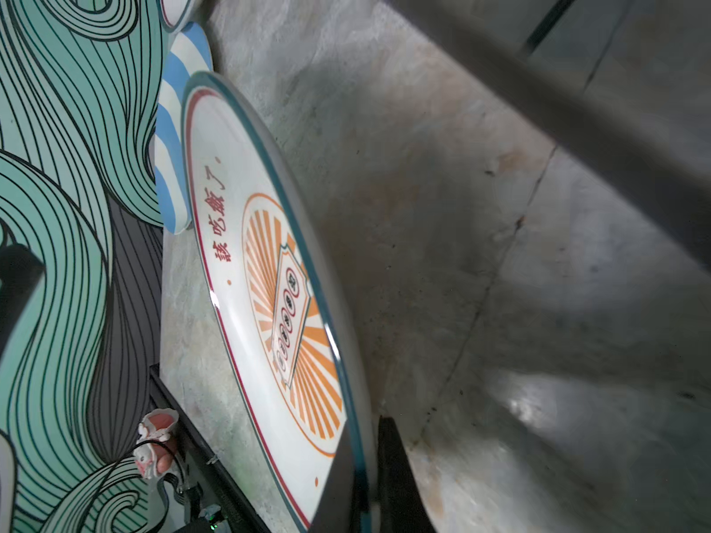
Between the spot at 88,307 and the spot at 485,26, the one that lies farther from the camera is the spot at 88,307.
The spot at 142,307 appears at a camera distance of 463 mm.
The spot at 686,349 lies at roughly 68 mm from the camera.
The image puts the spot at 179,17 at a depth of 300 mm.
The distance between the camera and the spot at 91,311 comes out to 425 mm.
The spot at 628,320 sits 76 mm from the camera.
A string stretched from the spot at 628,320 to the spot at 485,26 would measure 99 mm.
